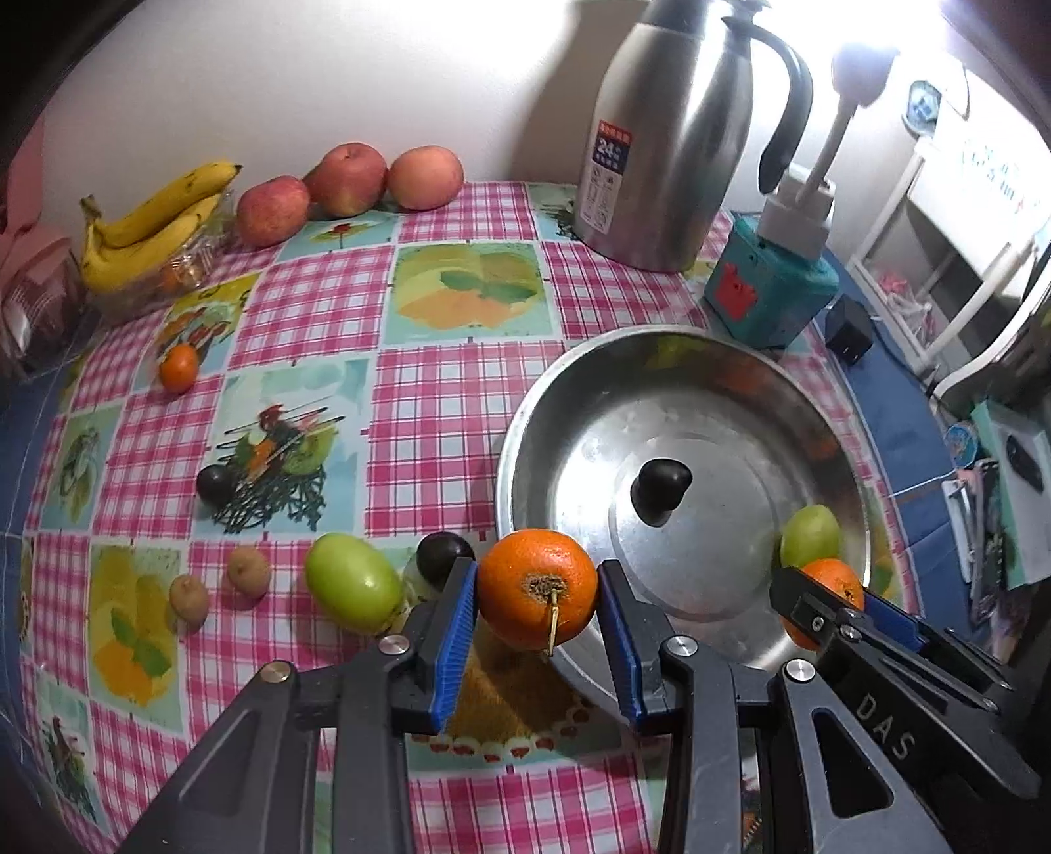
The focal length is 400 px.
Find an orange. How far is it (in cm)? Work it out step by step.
Location: (531, 564)
Edge pixels: (536, 529), (536, 650)
Apparent size = 650 − 529 = 121 px
Actual size ≈ 3.5 cm
Depth = focal length × actual size / apparent size = 400 × 3.5 / 121 = 11.6 cm
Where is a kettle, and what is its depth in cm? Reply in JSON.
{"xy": [625, 205], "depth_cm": 26.6}
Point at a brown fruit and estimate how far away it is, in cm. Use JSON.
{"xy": [246, 564], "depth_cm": 15.8}
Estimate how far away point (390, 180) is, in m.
0.295
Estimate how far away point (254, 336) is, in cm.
24.1
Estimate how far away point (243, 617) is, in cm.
16.5
